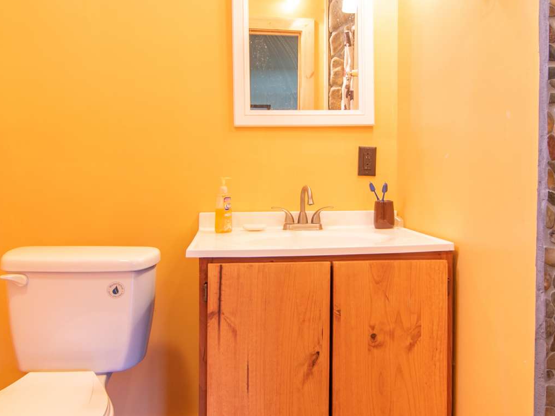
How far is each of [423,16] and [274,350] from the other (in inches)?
48.8

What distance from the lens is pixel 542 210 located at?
91 cm

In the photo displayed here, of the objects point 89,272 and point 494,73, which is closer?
point 494,73

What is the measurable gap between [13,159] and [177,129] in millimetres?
625

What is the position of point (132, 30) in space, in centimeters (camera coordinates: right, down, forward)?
(-56, -71, 167)

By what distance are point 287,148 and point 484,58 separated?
84cm

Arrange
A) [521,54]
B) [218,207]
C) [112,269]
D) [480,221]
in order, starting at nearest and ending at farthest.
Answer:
1. [521,54]
2. [480,221]
3. [112,269]
4. [218,207]

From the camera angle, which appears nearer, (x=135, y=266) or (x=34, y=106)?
(x=135, y=266)

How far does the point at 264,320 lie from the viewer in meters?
1.28

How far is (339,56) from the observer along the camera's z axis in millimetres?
1678

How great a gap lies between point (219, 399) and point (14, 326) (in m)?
0.68

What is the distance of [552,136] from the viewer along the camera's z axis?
884 mm

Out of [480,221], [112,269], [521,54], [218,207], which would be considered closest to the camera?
[521,54]

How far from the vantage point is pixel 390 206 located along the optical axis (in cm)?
167

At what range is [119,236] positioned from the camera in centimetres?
175

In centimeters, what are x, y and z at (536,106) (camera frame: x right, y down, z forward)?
(58, -23, 90)

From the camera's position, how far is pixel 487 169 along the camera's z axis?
1.10 meters

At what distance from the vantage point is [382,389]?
129 centimetres

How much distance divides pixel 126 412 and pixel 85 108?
1.19 metres

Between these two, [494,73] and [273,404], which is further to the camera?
[273,404]

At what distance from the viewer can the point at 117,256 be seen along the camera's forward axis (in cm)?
141

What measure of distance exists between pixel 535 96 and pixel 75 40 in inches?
63.6

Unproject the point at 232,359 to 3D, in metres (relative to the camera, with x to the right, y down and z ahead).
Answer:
(-0.12, 0.42, 1.29)
